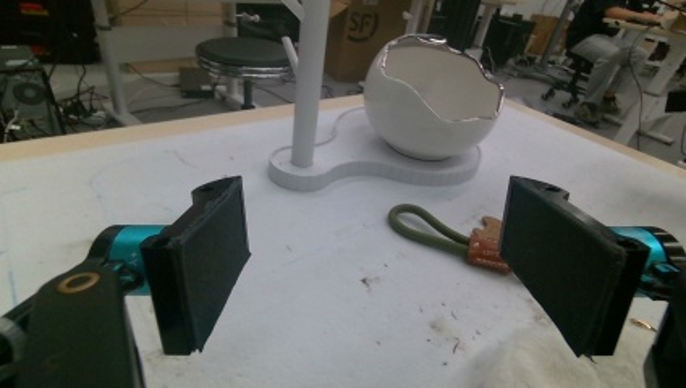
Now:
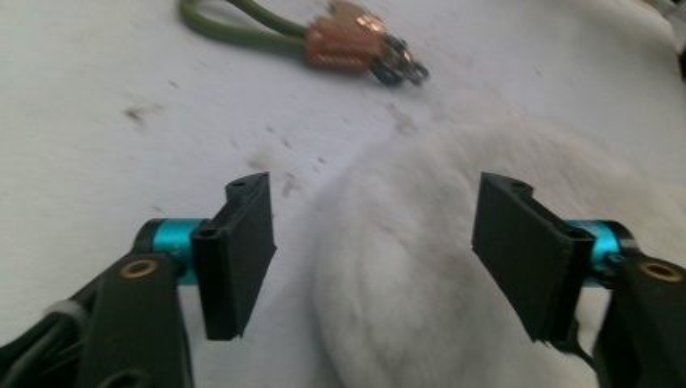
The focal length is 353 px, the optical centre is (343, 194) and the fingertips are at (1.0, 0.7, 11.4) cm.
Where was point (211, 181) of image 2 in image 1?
[407, 332]
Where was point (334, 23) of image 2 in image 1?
[486, 234]
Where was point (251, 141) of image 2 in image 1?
[431, 310]
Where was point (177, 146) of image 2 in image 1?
[388, 305]
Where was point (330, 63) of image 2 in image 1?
[485, 264]
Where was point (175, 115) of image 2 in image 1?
[387, 285]
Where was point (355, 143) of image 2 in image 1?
[502, 323]
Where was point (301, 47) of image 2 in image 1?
[465, 251]
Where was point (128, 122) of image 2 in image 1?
[362, 285]
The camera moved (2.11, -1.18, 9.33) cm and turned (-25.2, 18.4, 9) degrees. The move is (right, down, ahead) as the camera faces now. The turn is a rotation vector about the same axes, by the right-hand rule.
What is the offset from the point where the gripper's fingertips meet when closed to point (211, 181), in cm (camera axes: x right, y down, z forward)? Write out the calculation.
Match in image 1: (407, 332)
Lens distortion: small
Without the rotation = (407, 332) rotated by (25.2, -18.4, -9) degrees = (298, 167)
Shift in x = 298 − 211 = 87 px
Pixels from centre = 298 − 343 = -45 px
Depth = (focal length × move right − pixels from centre × move ahead) / shift = (353 × 2.11 − (-45) × 9.33) / 87 = (744.83 − (-419.85)) / 87 = 1164.68 / 87 = 13.4 cm
Right of the camera = (x − centre x) × depth / focal length = (211 − 343) × 13.4 / 353 = -5.0 cm
Down from the camera = (y − centre y) × depth / focal length = (181 − 194) × 13.4 / 353 = -0.5 cm
From the fingertips = (right, down, depth) − fingertips = (-5.0, -0.5, 13.4) − (1.0, 0.7, 11.4) = (-6.0, -1.2, 2.0) cm
Is that point where the fingertips would close? no
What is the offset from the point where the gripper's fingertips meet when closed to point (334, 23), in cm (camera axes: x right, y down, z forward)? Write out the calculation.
Match in image 1: (486, 234)
Lens distortion: small
Without the rotation = (486, 234) rotated by (25.2, -18.4, -9) degrees = (361, 62)
Shift in y = 62 − 23 = 39 px
Pixels from centre = 62 − 194 = -132 px
Depth = (focal length × move down − pixels from centre × move ahead) / shift = (353 × (-1.18) − (-132) × 9.33) / 39 = (-416.54 − (-1231.56)) / 39 = 815.02 / 39 = 20.9 cm
Right of the camera = (x − centre x) × depth / focal length = (334 − 343) × 20.9 / 353 = -0.5 cm
Down from the camera = (y − centre y) × depth / focal length = (23 − 194) × 20.9 / 353 = -10.1 cm
From the fingertips = (right, down, depth) − fingertips = (-0.5, -10.1, 20.9) − (1.0, 0.7, 11.4) = (-1.5, -10.8, 9.5) cm
Is that point where the fingertips would close? no
